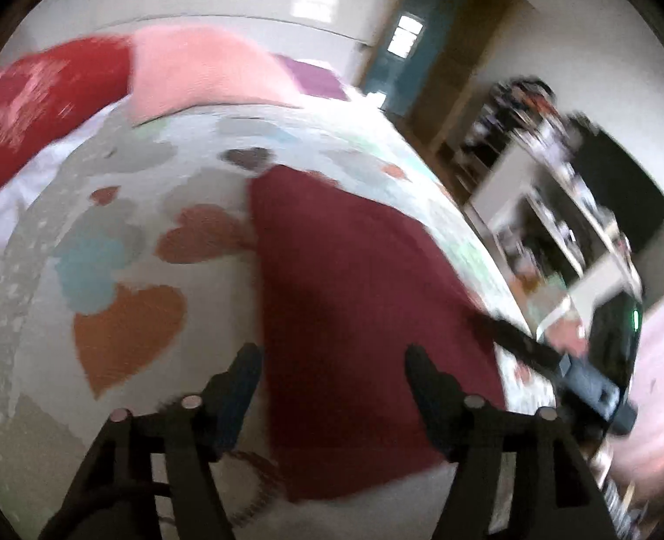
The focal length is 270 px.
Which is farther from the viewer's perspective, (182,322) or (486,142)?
(486,142)

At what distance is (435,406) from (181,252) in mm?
244

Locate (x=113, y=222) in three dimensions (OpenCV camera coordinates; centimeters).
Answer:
(-24.0, -5.4, 22.1)

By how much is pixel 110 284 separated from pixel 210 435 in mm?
210

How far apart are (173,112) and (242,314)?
442 mm

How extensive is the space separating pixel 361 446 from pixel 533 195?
1652 millimetres

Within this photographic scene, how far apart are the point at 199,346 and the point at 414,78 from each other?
3439mm

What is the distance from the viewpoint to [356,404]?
178mm

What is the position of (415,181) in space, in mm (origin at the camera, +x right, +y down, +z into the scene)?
(160, -170, 477)

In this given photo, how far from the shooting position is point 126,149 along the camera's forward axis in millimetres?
298

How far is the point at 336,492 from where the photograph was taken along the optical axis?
0.479ft

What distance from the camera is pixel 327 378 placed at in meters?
0.187

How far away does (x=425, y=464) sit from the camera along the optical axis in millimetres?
166

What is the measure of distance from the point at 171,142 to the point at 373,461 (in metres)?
0.481

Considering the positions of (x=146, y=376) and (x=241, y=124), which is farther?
(x=241, y=124)

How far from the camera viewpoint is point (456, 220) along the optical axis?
44.2 cm

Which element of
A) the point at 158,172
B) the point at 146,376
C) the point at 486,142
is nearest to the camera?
the point at 146,376

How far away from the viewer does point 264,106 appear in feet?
1.654

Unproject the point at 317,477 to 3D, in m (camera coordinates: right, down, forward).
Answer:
(-0.011, 0.147, 0.149)

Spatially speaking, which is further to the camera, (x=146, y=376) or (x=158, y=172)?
(x=158, y=172)

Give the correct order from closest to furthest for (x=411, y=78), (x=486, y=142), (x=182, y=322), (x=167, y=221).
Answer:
(x=182, y=322)
(x=167, y=221)
(x=486, y=142)
(x=411, y=78)

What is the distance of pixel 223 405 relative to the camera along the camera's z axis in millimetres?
70

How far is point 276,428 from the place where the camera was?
0.165 meters
